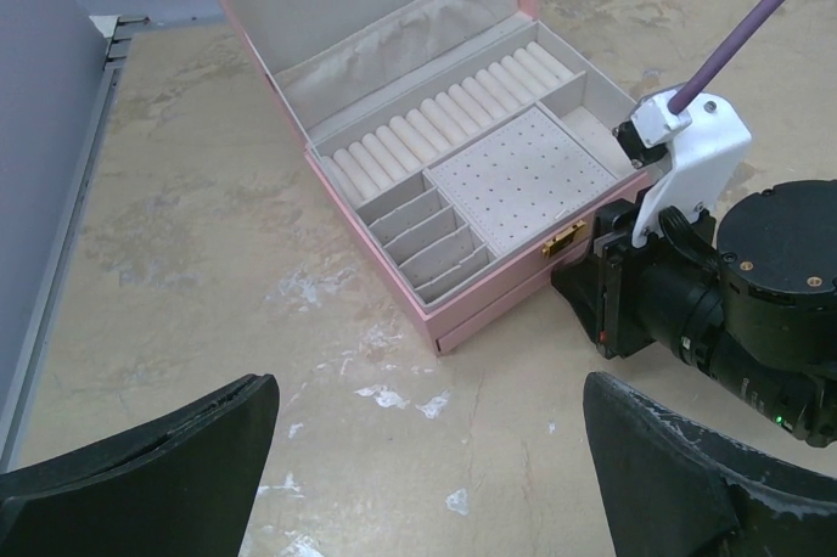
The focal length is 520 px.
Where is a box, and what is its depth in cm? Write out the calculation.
Pixel: (453, 110)
Edges: (324, 183), (552, 31)
Size in the image = √((552 − 324)² + (183 − 31)²) = 274 px
Actual size ≈ 22.7 cm
Depth = focal length × actual size / size in the image = 520 × 22.7 / 274 = 43.1 cm
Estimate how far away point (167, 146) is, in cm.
51.5
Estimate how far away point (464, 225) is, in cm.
36.4
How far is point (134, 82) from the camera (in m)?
0.557
